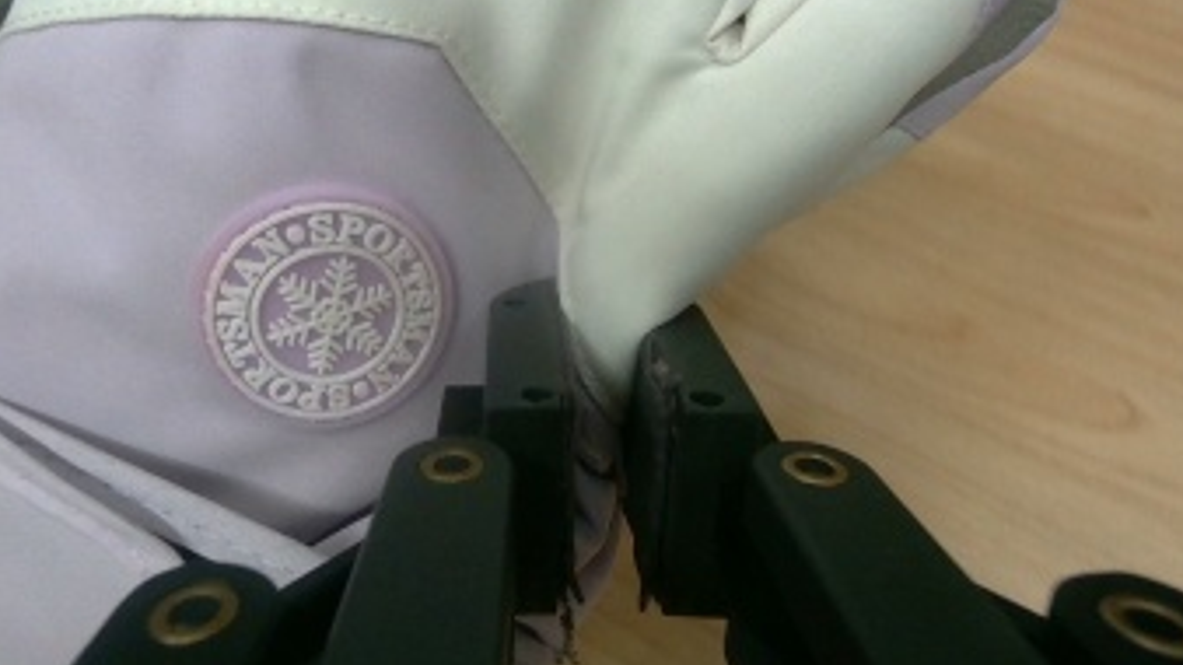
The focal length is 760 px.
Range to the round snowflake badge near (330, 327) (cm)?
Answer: 8.9
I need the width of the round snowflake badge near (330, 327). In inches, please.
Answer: 1.1
